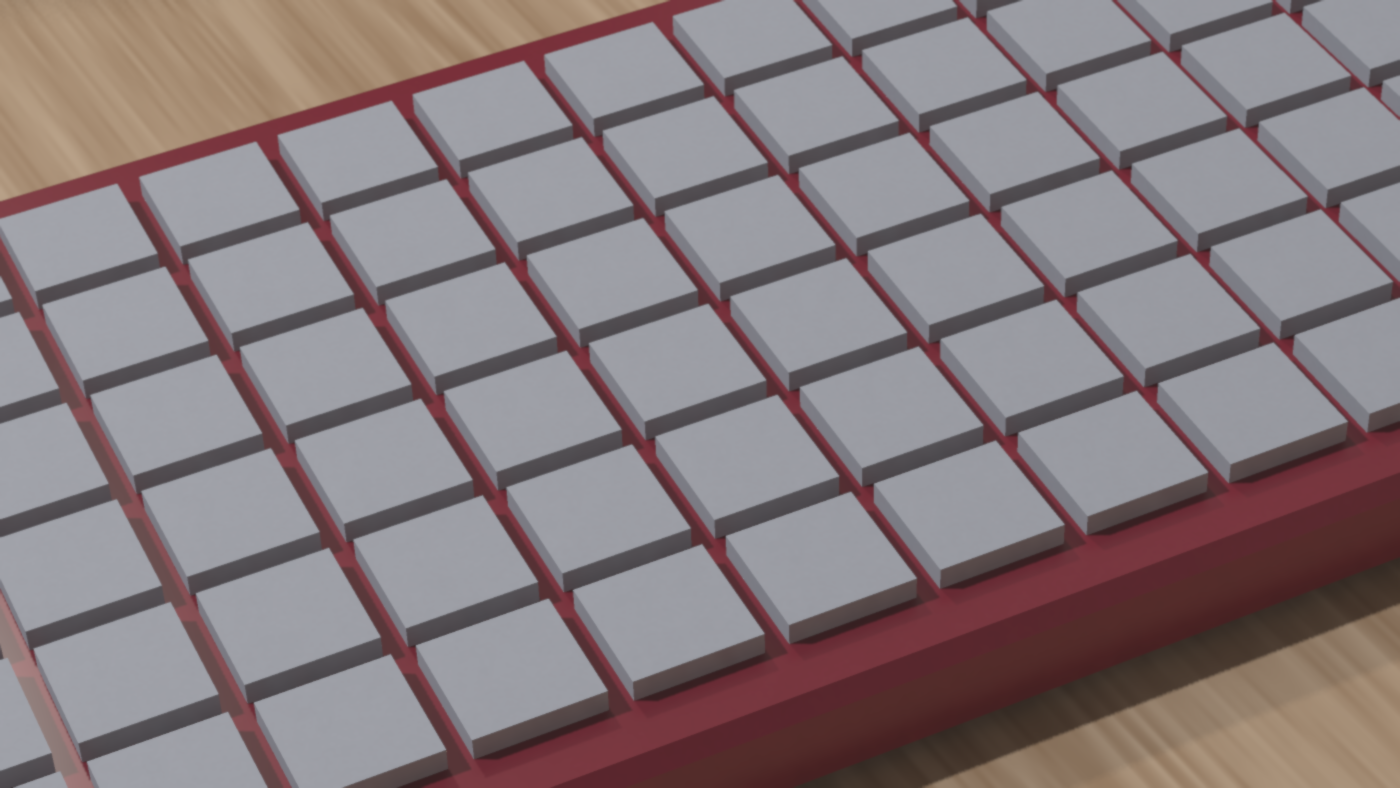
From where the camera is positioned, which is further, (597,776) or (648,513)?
(648,513)

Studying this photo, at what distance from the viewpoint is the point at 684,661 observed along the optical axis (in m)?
0.386

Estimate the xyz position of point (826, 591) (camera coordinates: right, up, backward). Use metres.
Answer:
(0.014, -0.022, -0.393)

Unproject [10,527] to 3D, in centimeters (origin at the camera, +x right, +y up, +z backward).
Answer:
(-8.0, -1.5, -40.8)

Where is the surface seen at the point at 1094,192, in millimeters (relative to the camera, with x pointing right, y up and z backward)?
(50, 25, -446)

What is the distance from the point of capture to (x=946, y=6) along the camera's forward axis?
47.7 cm

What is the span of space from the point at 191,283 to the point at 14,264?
0.023 m

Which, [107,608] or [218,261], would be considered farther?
[218,261]

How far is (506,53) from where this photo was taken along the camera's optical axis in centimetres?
47.7

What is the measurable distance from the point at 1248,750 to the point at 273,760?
0.109 metres

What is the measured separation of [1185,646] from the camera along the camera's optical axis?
0.409m

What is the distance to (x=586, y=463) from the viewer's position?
16.16 inches

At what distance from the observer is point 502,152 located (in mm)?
457

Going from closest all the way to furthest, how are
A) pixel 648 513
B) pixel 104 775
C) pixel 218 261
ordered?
pixel 104 775
pixel 648 513
pixel 218 261

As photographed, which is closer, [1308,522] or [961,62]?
[1308,522]

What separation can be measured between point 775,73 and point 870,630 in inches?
4.09

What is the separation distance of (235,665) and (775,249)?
9.3 centimetres

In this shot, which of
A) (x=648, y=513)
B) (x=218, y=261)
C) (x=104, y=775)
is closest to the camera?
(x=104, y=775)

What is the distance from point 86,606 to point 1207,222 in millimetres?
147

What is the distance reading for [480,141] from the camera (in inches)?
18.02

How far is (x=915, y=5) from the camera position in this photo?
0.477 m

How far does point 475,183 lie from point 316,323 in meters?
0.033

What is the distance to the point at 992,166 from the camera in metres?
0.450
